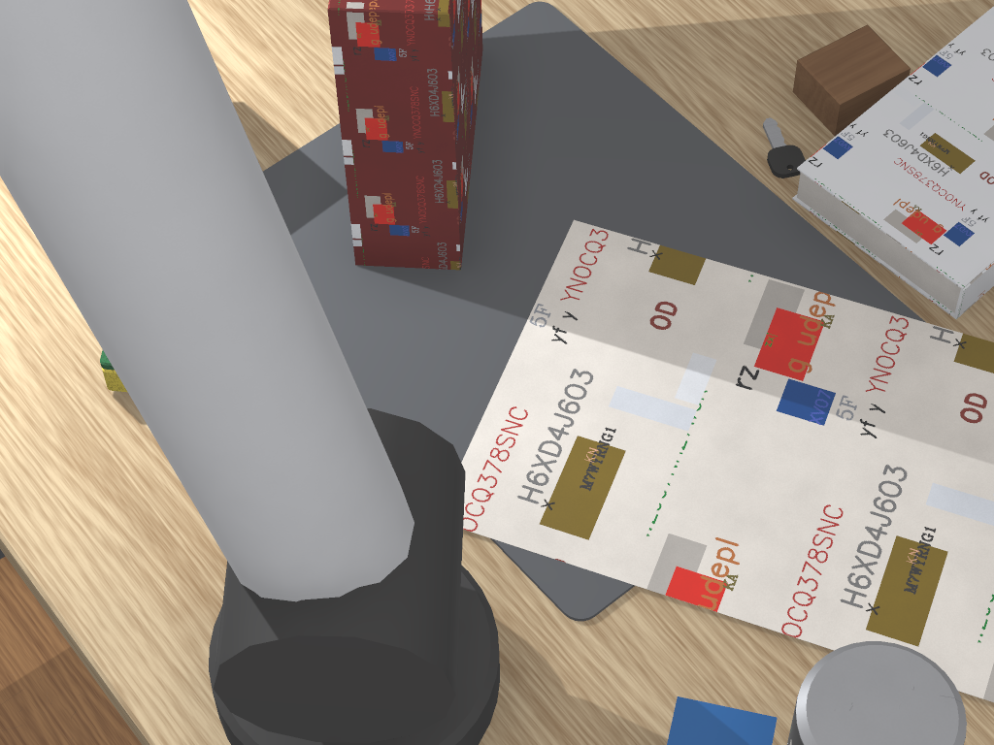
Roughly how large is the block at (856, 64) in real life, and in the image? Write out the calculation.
True size ~ 5.8 cm
Endpoints: (806, 106), (885, 41)
Apparent size = sqrt((885 - 806)**2 + (106 - 41)**2) = 102 px
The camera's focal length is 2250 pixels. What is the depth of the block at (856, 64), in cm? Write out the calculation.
Distance from the camera = focal length * true size / apparent size = 2250 * 5.8 / 102 = 127.9 cm
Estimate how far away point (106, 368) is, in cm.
119.0
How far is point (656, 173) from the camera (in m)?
1.290
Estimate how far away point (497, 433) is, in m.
1.191
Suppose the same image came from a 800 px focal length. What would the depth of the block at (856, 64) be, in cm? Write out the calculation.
Distance from the camera = focal length * true size / apparent size = 800 * 5.8 / 102 = 45.5 cm
